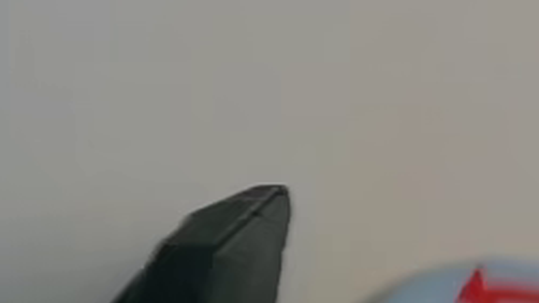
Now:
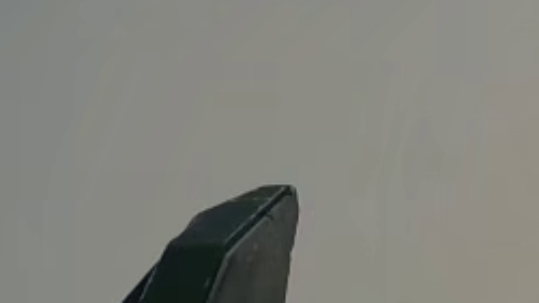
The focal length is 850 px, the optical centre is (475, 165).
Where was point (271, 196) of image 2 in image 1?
on the gripper
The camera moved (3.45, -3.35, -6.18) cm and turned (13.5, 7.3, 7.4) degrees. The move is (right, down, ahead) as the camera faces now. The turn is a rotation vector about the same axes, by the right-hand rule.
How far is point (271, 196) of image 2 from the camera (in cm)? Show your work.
Match in image 1: it moves with the camera, so can't triangulate
Depth by eye ≈ 11.7 cm
